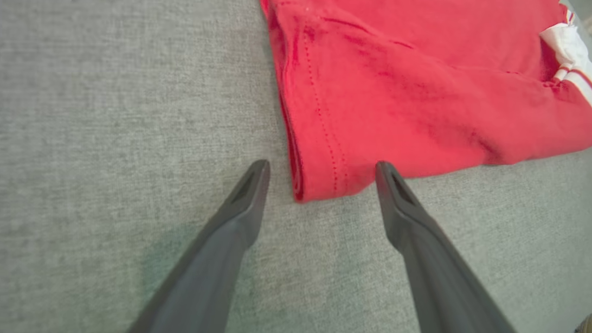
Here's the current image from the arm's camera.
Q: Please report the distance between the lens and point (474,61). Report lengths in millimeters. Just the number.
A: 176
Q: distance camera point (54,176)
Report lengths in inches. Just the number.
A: 3.4
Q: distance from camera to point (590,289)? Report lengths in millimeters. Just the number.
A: 210
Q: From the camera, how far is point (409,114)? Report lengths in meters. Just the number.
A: 0.137
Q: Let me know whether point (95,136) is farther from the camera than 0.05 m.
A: Yes
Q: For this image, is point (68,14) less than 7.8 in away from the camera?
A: Yes
